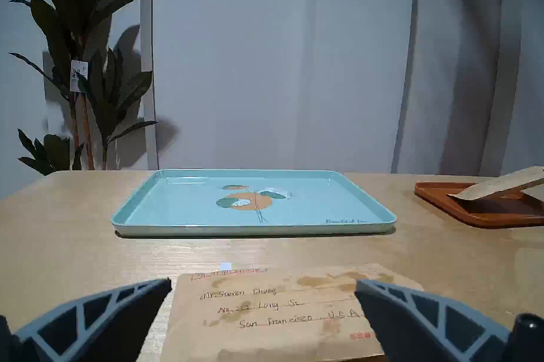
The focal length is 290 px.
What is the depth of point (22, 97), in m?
1.323
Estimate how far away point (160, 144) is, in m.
1.566
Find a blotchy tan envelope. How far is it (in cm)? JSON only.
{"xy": [276, 324], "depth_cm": 17.1}
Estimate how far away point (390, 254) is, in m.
0.296
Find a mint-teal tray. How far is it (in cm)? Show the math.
Location: (181, 206)
Opposite edges: (123, 204), (378, 201)
Size in the image = √((378 - 123)² + (204 - 201)²) = 255 px
Actual size ≈ 34.4 cm
Depth = focal length · actual size / size in the image = 290 · 34.4 / 255 = 39.1 cm
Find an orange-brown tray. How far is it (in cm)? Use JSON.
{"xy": [508, 218], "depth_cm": 37.2}
